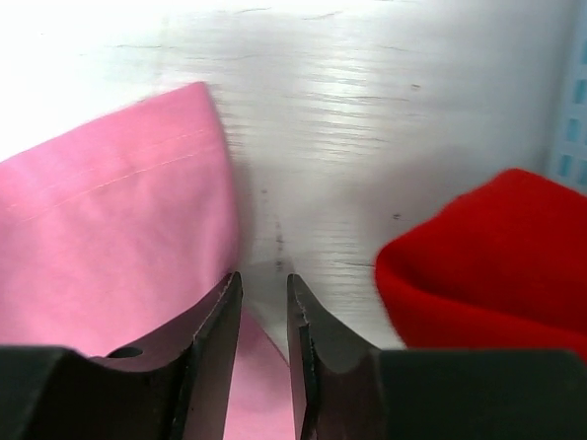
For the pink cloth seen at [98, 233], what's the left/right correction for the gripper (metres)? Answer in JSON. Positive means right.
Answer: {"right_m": -0.060}
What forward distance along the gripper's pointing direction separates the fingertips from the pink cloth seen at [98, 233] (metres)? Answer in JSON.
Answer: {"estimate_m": 0.009}
